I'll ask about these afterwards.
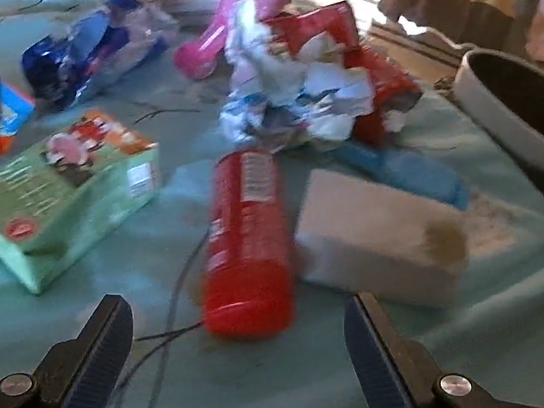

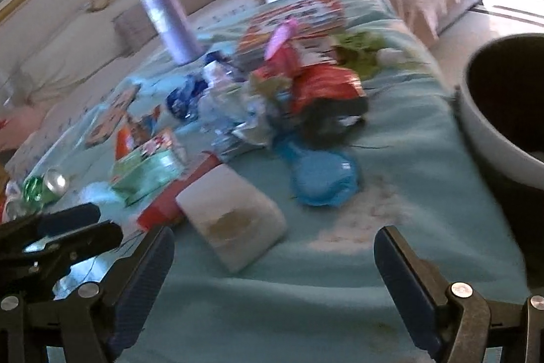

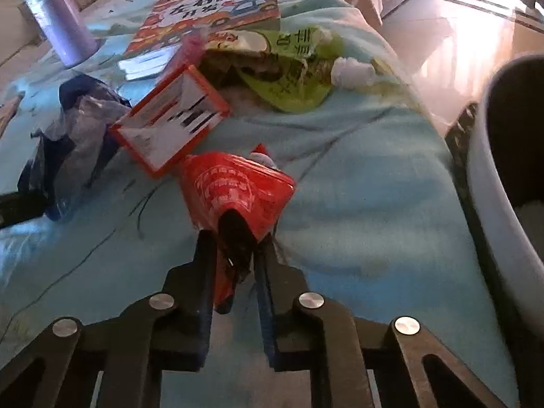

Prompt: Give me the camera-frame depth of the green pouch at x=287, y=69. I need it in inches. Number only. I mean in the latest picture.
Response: 8.5

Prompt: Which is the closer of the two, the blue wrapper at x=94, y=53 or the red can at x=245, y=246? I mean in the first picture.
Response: red can

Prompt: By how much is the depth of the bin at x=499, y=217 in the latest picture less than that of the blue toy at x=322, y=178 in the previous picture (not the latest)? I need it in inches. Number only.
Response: 4.7

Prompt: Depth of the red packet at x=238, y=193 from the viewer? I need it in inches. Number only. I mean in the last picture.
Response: 4.3

